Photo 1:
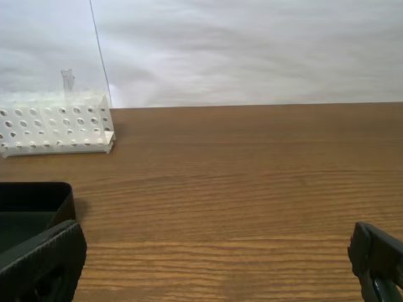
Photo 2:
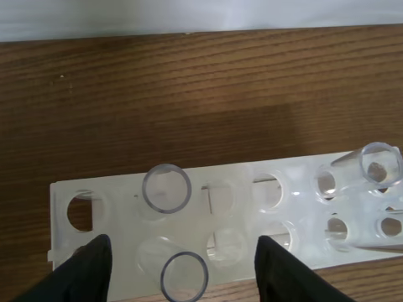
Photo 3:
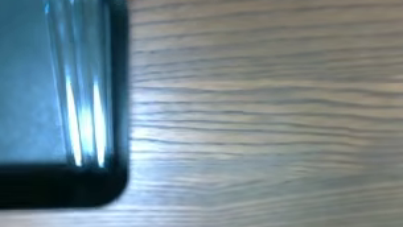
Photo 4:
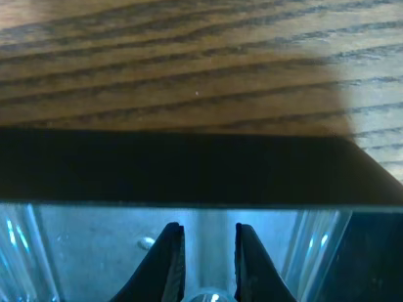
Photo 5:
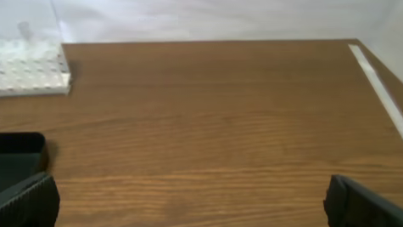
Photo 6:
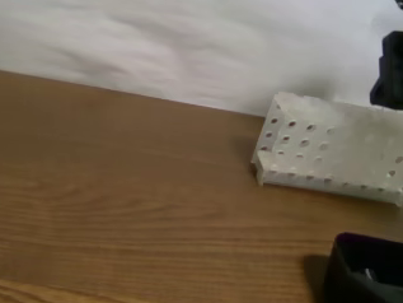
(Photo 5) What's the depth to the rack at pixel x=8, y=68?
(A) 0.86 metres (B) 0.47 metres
B
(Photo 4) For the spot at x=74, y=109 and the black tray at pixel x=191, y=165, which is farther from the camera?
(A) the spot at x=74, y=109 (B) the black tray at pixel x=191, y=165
A
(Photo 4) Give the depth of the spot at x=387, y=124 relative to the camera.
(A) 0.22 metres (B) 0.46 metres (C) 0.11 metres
C
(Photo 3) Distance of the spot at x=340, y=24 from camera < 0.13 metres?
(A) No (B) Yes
A
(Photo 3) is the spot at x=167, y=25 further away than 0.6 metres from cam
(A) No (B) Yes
A
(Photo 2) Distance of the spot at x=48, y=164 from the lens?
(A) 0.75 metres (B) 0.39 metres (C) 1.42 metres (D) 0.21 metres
D
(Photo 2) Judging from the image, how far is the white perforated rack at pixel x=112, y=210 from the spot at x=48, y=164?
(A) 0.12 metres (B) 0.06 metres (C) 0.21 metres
A
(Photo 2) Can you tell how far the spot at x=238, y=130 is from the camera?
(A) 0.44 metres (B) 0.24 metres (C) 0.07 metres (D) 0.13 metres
B
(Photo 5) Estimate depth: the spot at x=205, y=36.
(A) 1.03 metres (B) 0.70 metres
B
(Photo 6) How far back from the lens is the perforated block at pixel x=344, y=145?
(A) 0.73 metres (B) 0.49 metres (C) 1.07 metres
B
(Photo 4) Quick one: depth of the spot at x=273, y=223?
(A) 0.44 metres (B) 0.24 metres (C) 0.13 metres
C
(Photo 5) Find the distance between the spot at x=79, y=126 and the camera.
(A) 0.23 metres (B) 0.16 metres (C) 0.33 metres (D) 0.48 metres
D
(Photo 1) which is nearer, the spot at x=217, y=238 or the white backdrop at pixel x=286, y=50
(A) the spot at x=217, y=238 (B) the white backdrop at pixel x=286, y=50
A
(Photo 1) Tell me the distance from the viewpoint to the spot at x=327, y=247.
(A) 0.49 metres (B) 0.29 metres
B
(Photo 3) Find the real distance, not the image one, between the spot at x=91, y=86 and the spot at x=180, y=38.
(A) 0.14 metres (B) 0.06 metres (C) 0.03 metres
B
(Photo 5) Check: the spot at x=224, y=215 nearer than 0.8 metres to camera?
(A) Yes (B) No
A
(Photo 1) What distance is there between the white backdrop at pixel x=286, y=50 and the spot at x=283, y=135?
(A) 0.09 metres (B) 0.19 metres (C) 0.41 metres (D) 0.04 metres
B
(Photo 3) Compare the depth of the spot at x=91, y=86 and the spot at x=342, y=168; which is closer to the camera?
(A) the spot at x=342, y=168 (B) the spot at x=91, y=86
B
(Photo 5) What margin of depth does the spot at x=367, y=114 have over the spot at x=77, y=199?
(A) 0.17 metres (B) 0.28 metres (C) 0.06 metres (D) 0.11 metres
A
